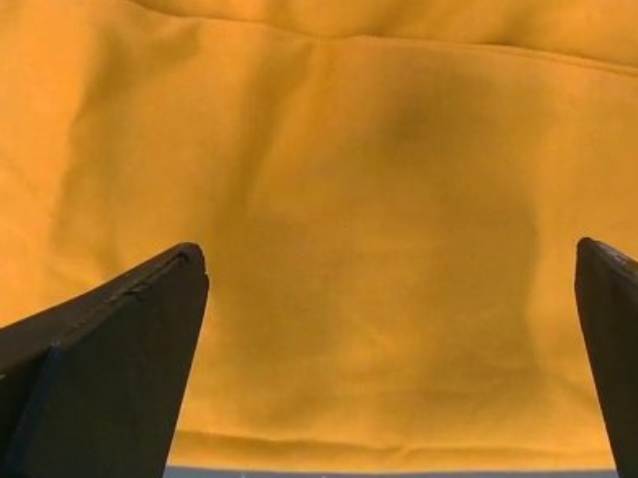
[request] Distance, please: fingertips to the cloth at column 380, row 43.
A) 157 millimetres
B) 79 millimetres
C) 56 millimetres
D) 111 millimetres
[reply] C)
